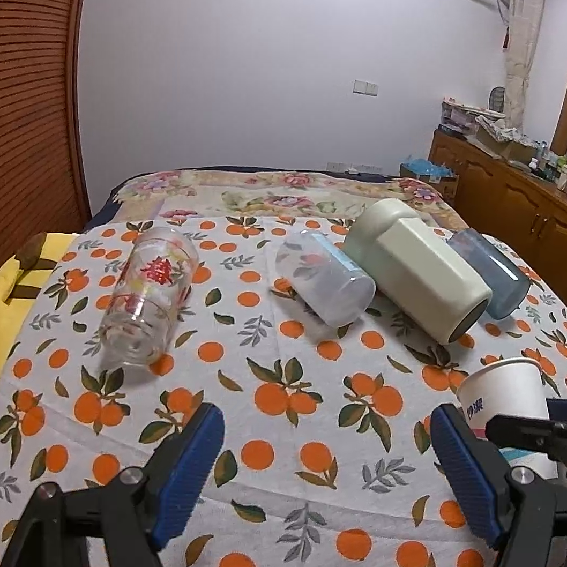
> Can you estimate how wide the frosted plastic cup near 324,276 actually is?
0.052 metres
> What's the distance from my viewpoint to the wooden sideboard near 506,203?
1.551 metres
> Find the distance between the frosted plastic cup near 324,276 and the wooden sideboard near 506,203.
1.727 metres
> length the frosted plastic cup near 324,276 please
0.095 metres
